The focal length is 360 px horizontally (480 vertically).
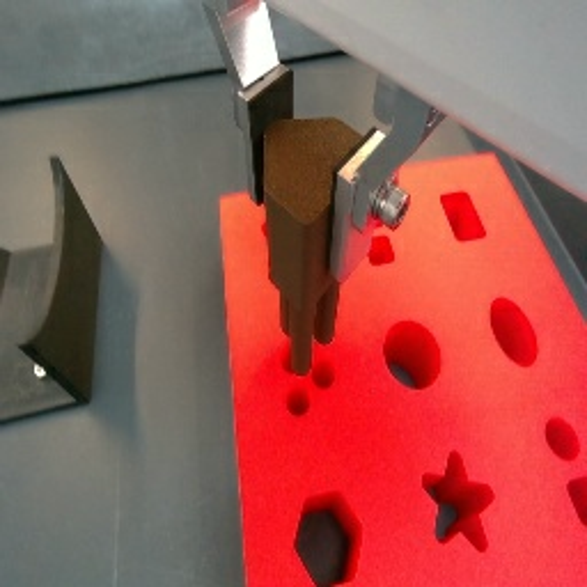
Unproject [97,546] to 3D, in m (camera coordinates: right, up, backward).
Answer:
(-0.118, -0.119, -0.221)

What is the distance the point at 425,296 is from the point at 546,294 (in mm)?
82

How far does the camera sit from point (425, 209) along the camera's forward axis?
0.268 metres

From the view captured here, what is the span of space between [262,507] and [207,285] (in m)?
0.155

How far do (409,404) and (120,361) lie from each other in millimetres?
209

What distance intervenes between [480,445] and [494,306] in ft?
0.257

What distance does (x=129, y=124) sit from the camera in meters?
0.385

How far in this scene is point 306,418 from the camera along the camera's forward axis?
204 mm

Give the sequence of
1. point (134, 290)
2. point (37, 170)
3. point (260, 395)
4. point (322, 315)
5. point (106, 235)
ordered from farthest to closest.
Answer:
point (37, 170), point (106, 235), point (134, 290), point (260, 395), point (322, 315)

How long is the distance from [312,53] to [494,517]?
1.302 feet

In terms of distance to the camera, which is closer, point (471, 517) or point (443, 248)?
point (471, 517)

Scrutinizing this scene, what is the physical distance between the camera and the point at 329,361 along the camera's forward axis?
219 mm

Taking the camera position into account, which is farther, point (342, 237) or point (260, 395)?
point (260, 395)

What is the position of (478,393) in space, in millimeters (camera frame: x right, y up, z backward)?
(113, -44, -209)

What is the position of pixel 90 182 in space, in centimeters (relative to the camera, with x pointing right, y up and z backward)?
(-19.4, 8.2, -35.0)

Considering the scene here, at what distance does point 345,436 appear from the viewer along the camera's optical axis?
19.9 centimetres

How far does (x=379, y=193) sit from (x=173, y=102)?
1.167 feet

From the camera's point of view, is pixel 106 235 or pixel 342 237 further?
pixel 106 235

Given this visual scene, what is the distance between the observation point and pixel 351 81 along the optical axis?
0.412 m

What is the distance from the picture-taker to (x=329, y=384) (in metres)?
0.227

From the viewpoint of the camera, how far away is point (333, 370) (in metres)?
0.217

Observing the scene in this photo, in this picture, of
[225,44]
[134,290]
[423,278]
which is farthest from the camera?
[134,290]

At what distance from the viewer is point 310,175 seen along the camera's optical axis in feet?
0.412
